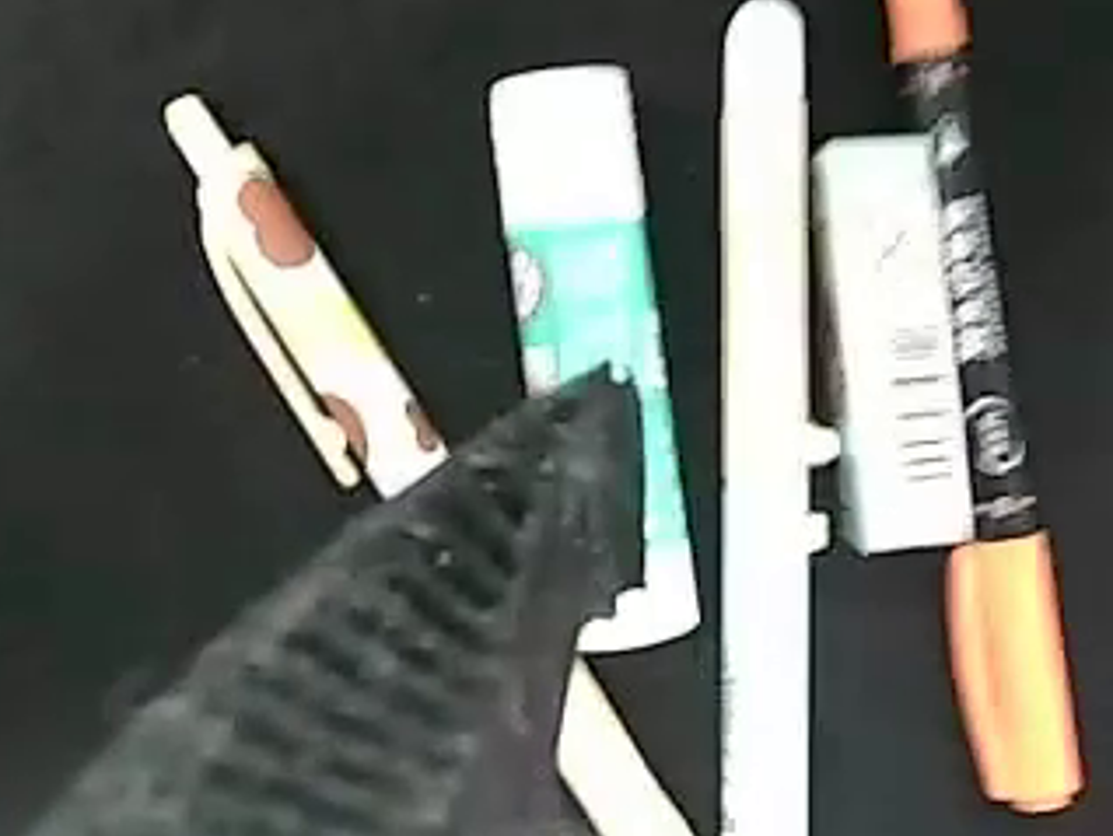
Q: Give an estimate of the overall length of the stationery. Report lengths in mm.
A: I make the stationery about 61 millimetres.
Q: To grasp the stationery, what opening width is needed in mm?
A: Best guess: 17 millimetres.
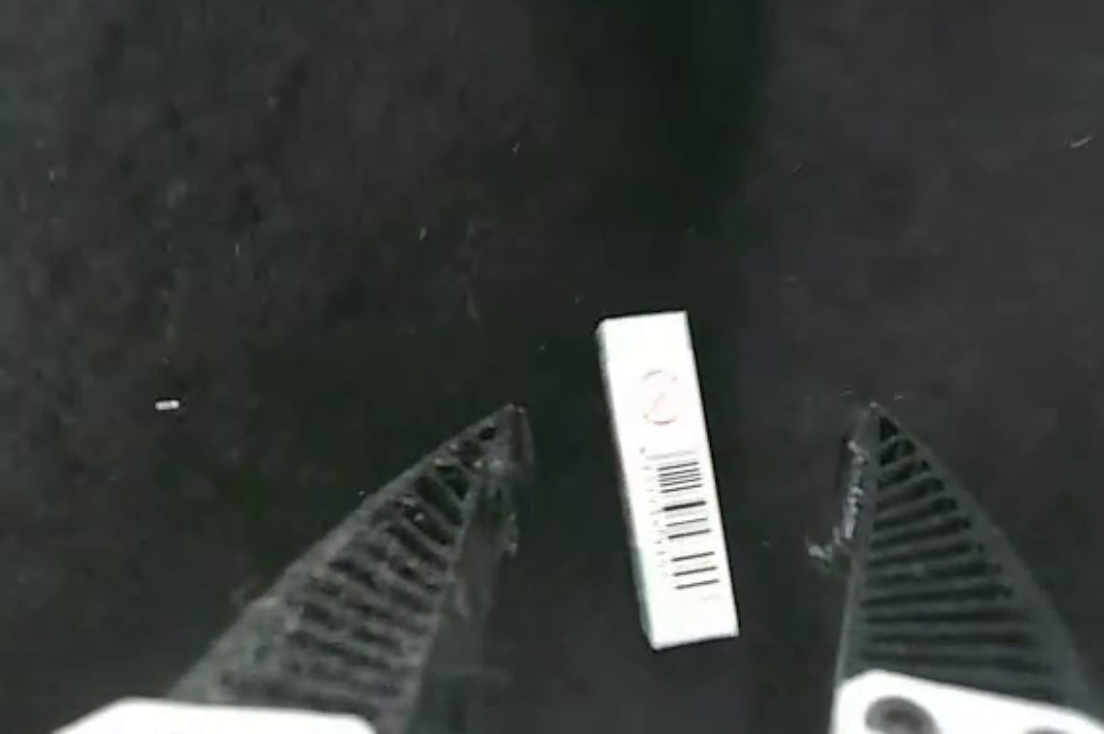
Q: Give an estimate of the overall length of the small white block. Report lengths in mm.
A: I make the small white block about 61 millimetres.
Q: To grasp the small white block, what opening width is needed in mm?
A: Best guess: 17 millimetres.
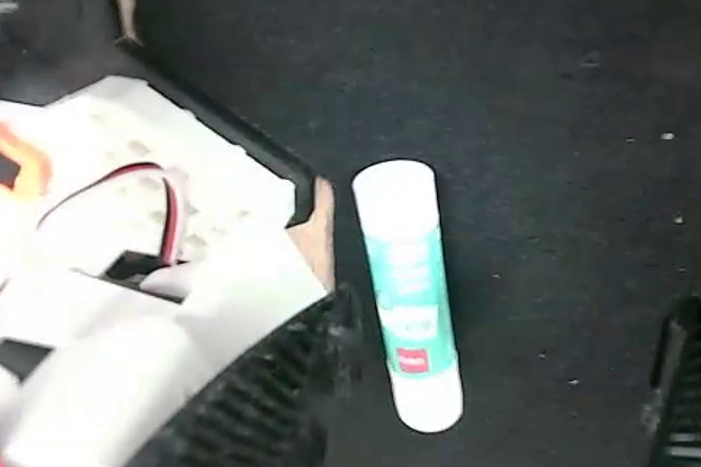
Q: To grasp the glue stick, what opening width is needed in mm?
A: Best guess: 20 millimetres.
